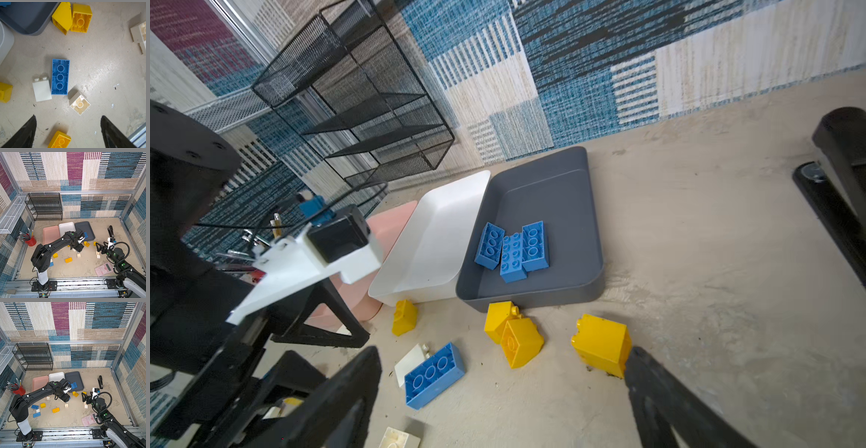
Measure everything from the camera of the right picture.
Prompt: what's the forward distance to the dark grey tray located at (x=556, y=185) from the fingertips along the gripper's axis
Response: approx. 14.3 in

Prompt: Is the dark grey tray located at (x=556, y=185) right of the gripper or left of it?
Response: right

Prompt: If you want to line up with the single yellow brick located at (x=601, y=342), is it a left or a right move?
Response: right

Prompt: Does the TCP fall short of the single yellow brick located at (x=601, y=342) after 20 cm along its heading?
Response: no

